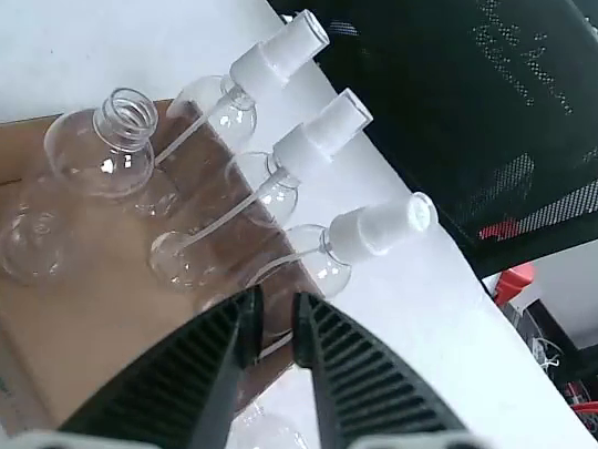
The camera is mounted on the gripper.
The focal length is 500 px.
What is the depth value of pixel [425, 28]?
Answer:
Approximately 57.1 cm.
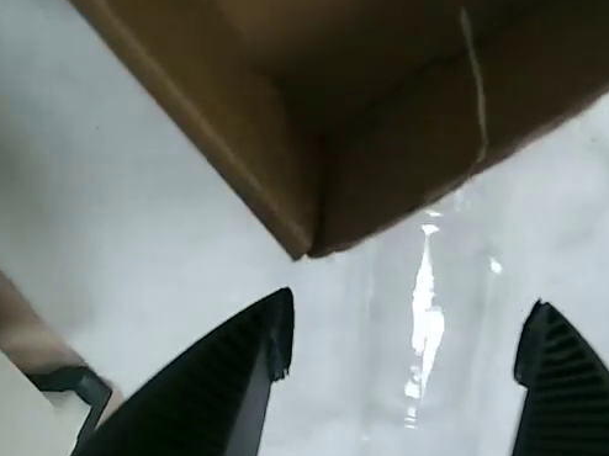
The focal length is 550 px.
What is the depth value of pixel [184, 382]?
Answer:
Approximately 10.4 cm.
